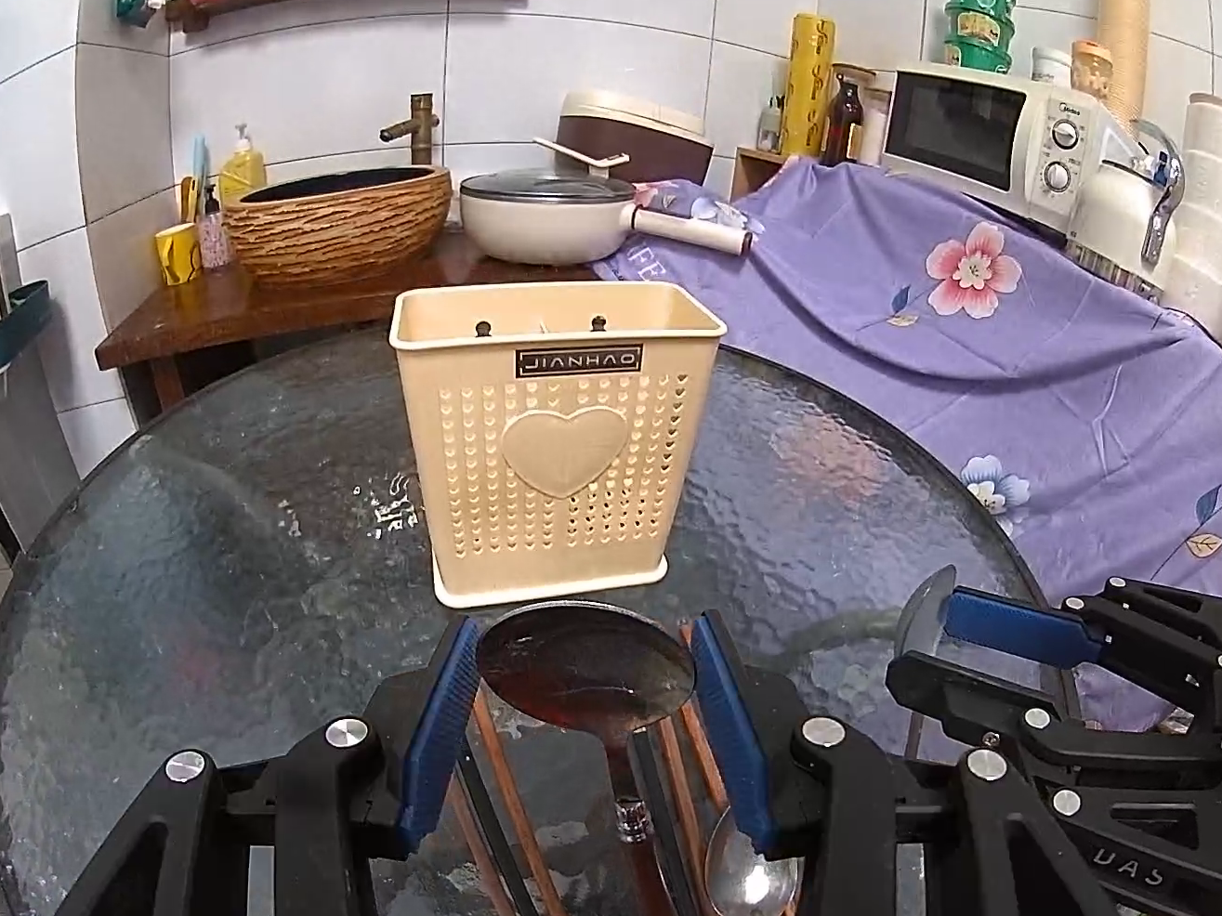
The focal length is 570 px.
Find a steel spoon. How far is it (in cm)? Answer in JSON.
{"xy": [752, 890], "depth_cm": 17.2}
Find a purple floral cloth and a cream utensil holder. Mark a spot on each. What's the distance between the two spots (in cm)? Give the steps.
Purple floral cloth: pixel (1051, 416), depth ≈ 54.5 cm
Cream utensil holder: pixel (555, 403), depth ≈ 23.8 cm
Offset in the image plane ≈ 60.2 cm
Depth offset = 54.5 − 23.8 = 30.7 cm
Straight-line distance = √(offset in the image plane² + depth offset²) = √(60.2² + 30.7²) = 67.6 cm
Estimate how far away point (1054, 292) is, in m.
0.548
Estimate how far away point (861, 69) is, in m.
0.885
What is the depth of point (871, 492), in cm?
41.7
